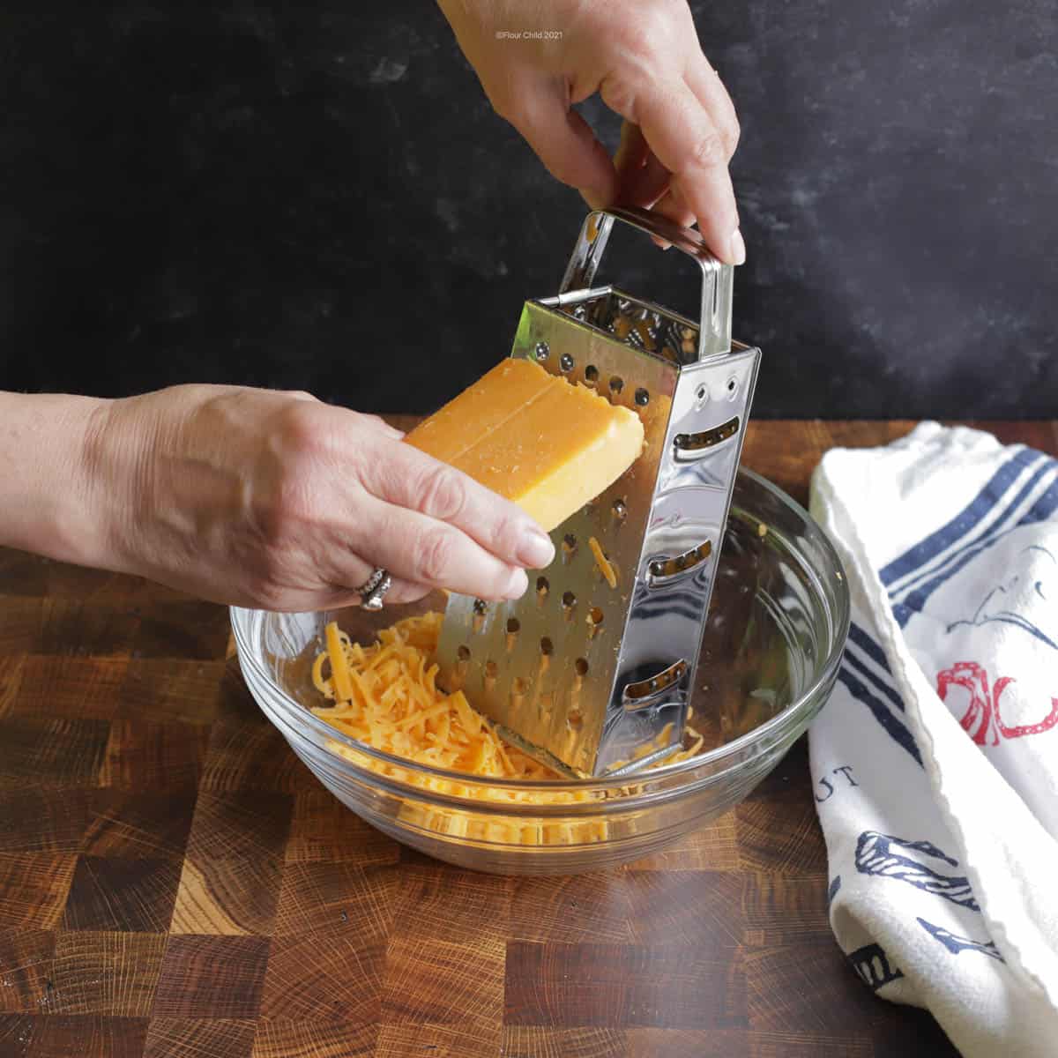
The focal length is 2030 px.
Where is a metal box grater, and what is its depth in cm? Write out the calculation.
Location: (641, 527)
Edges: (565, 768), (679, 231)
Apparent size = √((679 - 565)² + (768 - 231)²) = 549 px
Actual size ≈ 22.2 cm
Depth = focal length · actual size / apparent size = 2030 · 22.2 / 549 = 82.1 cm
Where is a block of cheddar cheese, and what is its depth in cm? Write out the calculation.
Location: (534, 438)
Edges: (420, 423), (638, 455)
Apparent size = √((638 - 420)² + (455 - 423)²) = 220 px
Actual size ≈ 8.3 cm
Depth = focal length · actual size / apparent size = 2030 · 8.3 / 220 = 76.6 cm
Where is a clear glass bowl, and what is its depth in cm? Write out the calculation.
Location: (596, 816)
Edges: (324, 783), (841, 647)
Apparent size = √((841 - 324)² + (783 - 647)²) = 535 px
Actual size ≈ 21.3 cm
Depth = focal length · actual size / apparent size = 2030 · 21.3 / 535 = 80.8 cm
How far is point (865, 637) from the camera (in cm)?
92.2
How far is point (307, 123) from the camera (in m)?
1.048
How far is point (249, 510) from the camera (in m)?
0.711
